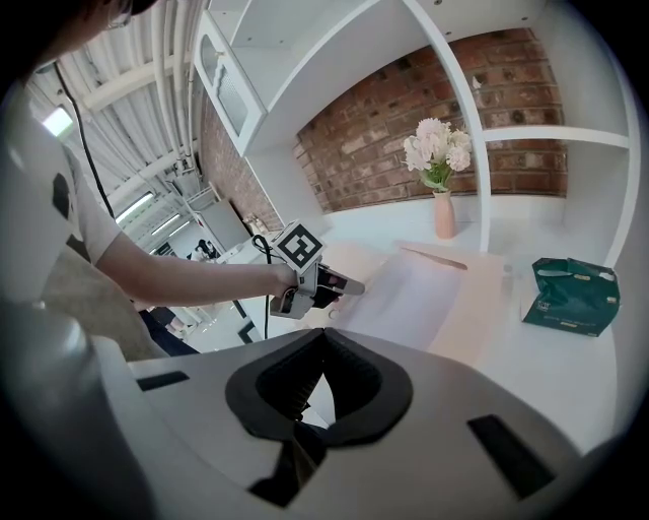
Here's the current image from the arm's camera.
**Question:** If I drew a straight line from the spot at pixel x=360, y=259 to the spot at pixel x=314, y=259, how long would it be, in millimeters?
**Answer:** roughly 260 mm

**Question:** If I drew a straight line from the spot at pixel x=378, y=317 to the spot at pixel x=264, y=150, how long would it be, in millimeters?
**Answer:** roughly 777 mm

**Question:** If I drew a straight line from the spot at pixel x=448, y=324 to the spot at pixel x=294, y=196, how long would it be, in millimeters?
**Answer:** roughly 745 mm

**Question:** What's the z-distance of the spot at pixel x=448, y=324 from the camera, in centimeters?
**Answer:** Around 19.8 cm.

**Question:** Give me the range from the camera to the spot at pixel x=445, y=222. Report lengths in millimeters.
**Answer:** I'd estimate 339 mm.

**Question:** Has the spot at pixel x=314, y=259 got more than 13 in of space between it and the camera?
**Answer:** no

